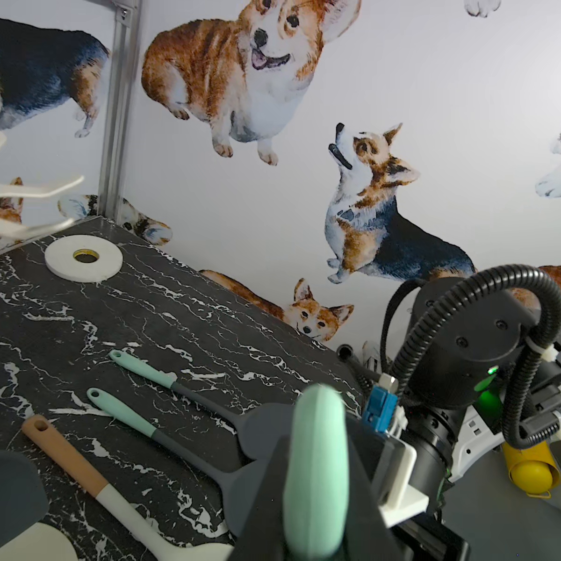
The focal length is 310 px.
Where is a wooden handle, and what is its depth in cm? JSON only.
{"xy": [40, 429], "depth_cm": 38.2}
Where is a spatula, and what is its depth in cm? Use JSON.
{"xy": [261, 425], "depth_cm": 51.5}
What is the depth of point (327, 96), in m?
0.57
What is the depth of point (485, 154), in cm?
53.7
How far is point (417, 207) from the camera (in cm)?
60.5
